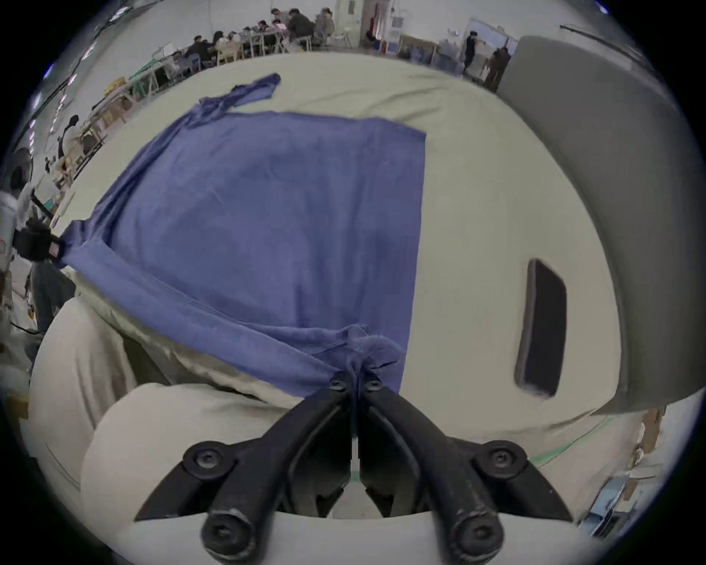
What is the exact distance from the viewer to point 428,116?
0.31 metres

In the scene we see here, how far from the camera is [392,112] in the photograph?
0.30 m

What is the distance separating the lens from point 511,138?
1.105ft
